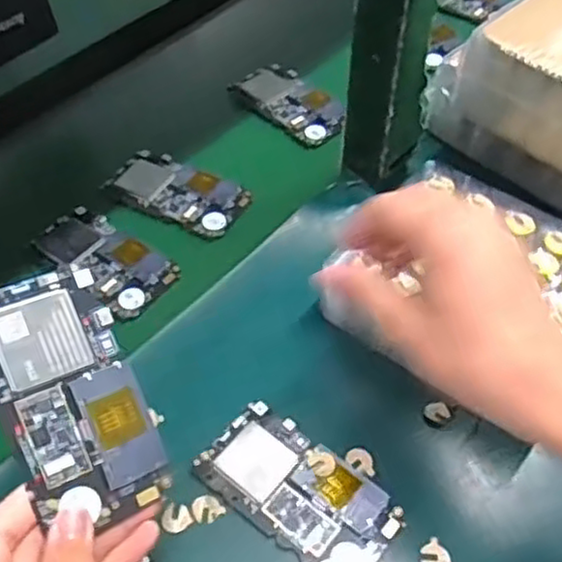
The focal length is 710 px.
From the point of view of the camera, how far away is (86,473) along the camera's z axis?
337 mm

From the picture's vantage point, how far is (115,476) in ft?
1.125

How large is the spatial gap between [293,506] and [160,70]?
54.7 centimetres

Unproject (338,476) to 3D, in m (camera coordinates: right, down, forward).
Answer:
(0.036, 0.124, 0.446)

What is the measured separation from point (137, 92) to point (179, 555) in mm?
553

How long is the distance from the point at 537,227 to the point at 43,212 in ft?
1.780

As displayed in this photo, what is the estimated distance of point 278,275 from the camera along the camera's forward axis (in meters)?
0.551

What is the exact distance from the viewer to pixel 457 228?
346 millimetres

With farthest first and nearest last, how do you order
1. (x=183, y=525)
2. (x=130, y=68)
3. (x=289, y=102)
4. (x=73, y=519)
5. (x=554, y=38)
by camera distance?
(x=130, y=68) > (x=289, y=102) > (x=554, y=38) > (x=183, y=525) > (x=73, y=519)

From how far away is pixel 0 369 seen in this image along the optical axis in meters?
0.330

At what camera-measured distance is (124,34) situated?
78.2 cm

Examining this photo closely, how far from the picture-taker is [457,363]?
345 mm

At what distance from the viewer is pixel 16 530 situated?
0.314 m

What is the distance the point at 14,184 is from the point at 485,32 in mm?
520

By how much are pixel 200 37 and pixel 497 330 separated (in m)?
0.580

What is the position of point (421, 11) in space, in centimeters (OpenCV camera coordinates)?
(9.4, -18.2, 48.2)

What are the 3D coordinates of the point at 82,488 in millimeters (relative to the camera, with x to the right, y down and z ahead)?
(-96, 100, 336)

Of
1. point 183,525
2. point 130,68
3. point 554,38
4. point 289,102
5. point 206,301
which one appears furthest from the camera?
point 130,68

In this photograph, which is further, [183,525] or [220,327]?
[220,327]

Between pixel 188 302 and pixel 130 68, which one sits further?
pixel 130 68

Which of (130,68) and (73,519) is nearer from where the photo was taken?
(73,519)

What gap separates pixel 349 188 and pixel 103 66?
34.7 cm

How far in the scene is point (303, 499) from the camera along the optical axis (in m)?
0.439
